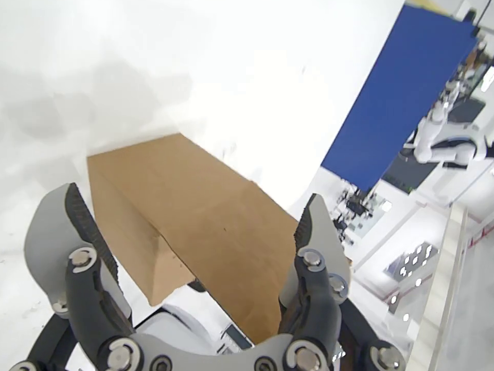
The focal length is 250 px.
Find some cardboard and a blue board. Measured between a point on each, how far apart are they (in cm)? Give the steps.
Cardboard: at (176, 215), depth ≈ 13.8 cm
Blue board: at (425, 45), depth ≈ 67.7 cm
Offset across the image ≈ 79.4 cm
Depth offset = 67.7 − 13.8 = 53.9 cm
Straight-line distance = √(offset across the image² + depth offset²) = √(79.4² + 53.9²) = 96.0 cm
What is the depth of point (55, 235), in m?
0.086
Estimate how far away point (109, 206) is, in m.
0.160
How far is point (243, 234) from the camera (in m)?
0.142
